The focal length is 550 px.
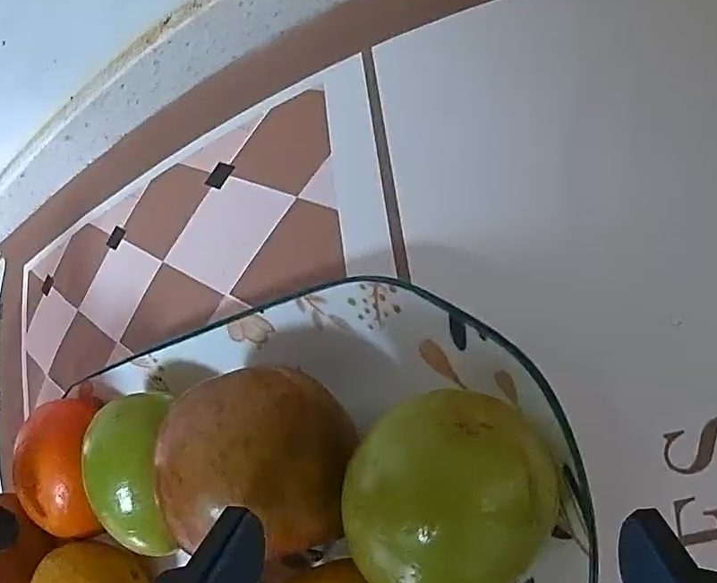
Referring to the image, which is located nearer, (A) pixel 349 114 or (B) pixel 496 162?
(B) pixel 496 162

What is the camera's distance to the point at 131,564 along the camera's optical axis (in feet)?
0.68

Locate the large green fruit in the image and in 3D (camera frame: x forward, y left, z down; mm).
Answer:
(448, 498), at (107, -18, 43)

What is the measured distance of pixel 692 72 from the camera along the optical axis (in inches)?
6.11

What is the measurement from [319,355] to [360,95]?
0.11 m

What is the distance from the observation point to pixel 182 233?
26.1cm

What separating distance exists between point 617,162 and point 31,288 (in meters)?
0.36

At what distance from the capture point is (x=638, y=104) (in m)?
0.16

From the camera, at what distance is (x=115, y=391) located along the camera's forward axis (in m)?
0.23

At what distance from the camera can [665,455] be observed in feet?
0.46

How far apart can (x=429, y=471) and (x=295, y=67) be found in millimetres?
201

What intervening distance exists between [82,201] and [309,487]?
0.27 m

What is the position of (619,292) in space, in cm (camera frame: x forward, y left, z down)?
(15.6, -7.9, -0.1)

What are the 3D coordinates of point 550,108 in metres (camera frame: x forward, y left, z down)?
(0.179, -0.065, -0.066)

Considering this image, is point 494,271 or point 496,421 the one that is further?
point 494,271

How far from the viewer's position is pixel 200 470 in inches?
5.50

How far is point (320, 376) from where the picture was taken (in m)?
0.19

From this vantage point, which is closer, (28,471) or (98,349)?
(28,471)
